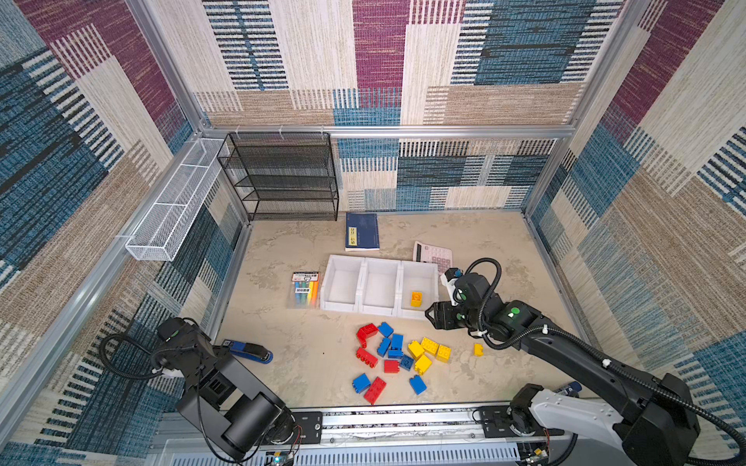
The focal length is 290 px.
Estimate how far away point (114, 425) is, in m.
0.638
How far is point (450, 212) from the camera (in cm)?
125.5
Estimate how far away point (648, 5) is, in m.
0.703
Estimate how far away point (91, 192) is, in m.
0.591
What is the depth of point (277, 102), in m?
0.894
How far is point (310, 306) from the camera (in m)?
0.958
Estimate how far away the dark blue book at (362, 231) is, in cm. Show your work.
True size ≈ 12.7 cm
Edges: (345, 231), (378, 231)
Size in pixels = 378 − 345 = 33 px
Depth = focal length × true size ÷ size in pixels = 290 × 12.7 ÷ 33 = 111.6 cm
